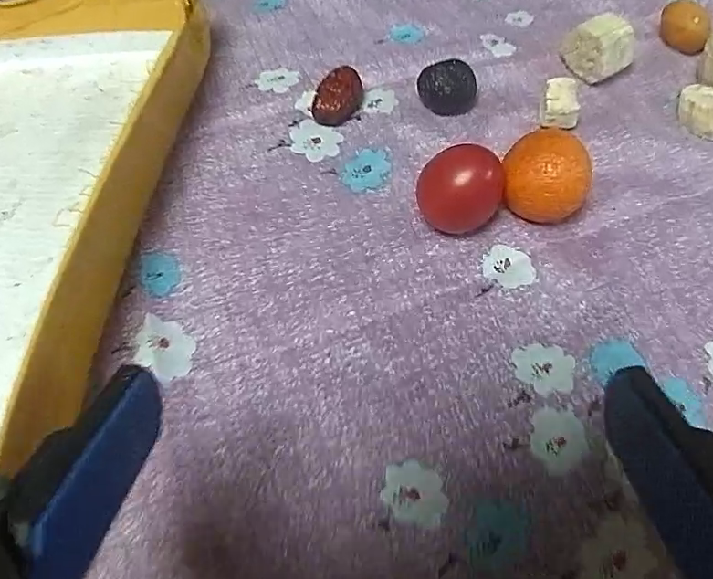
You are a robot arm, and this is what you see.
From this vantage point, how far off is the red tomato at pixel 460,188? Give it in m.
0.179 m
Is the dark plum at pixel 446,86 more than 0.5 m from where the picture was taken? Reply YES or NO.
NO
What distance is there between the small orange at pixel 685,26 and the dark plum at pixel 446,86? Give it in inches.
6.0 in
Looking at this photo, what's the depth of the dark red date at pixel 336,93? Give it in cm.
22.4 cm
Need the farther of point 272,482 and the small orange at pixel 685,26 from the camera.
the small orange at pixel 685,26
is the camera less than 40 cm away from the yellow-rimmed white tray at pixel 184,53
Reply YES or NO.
YES
